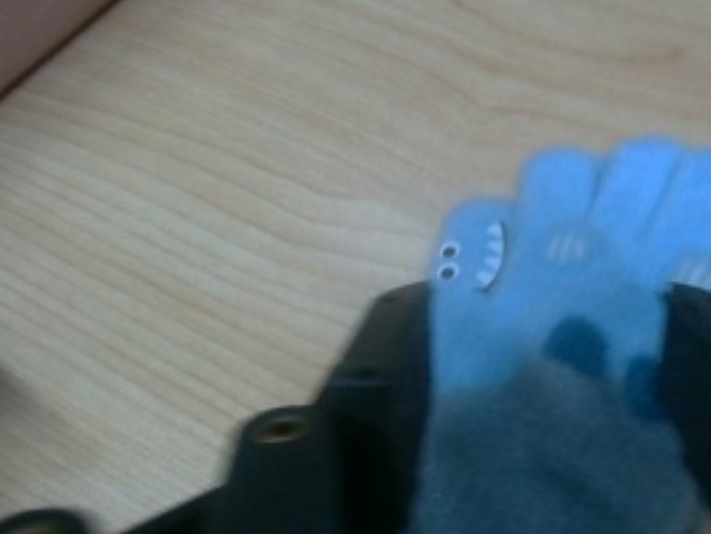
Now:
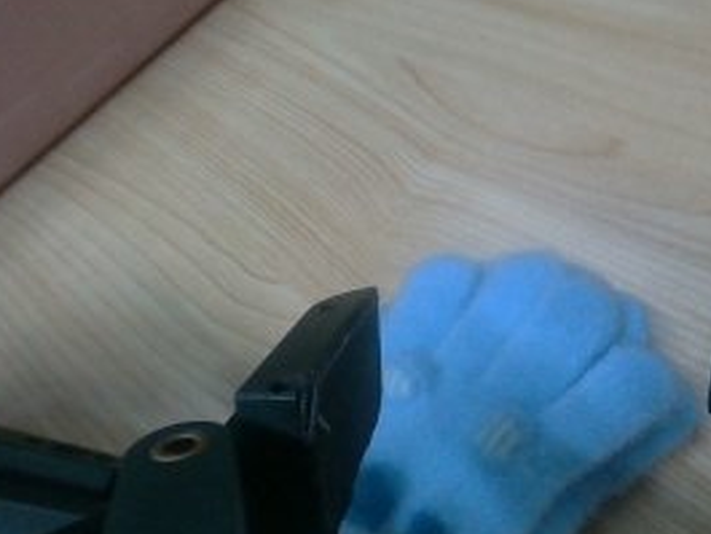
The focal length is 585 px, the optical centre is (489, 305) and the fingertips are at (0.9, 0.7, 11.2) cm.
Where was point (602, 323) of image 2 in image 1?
out of view
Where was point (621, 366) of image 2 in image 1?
out of view
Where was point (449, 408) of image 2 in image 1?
[628, 265]
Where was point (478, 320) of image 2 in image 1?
[622, 192]
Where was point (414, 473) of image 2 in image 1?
[615, 325]
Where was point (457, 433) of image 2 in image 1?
[646, 284]
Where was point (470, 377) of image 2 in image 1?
[638, 236]
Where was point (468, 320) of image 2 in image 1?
[610, 193]
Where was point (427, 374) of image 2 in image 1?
[595, 238]
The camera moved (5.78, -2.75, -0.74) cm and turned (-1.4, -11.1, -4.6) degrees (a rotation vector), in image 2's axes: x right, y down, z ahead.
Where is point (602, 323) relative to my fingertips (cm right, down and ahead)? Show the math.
In image 1: out of view, so can't triangulate
Depth by eye: about 11.9 cm
Right of the camera = (x - centre x) * depth / focal length = (602 - 489) * 11.9 / 585 = 2.3 cm
Down from the camera = (y - centre y) * depth / focal length = (323 - 305) * 11.9 / 585 = 0.4 cm
Offset = (right, down, depth) - fingertips = (2.3, 0.4, 11.9) - (0.9, 0.7, 11.2) = (1.4, -0.3, 0.7) cm
If I closed now, would that point be between the fingertips? maybe
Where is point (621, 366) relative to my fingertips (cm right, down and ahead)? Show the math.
In image 1: out of view, so can't triangulate
Depth by eye: about 10.9 cm
Right of the camera = (x - centre x) * depth / focal length = (621 - 489) * 10.9 / 585 = 2.5 cm
Down from the camera = (y - centre y) * depth / focal length = (366 - 305) * 10.9 / 585 = 1.1 cm
Offset = (right, down, depth) - fingertips = (2.5, 1.1, 10.9) - (0.9, 0.7, 11.2) = (1.6, 0.4, -0.3) cm
If I closed now, would that point be between the fingertips? yes
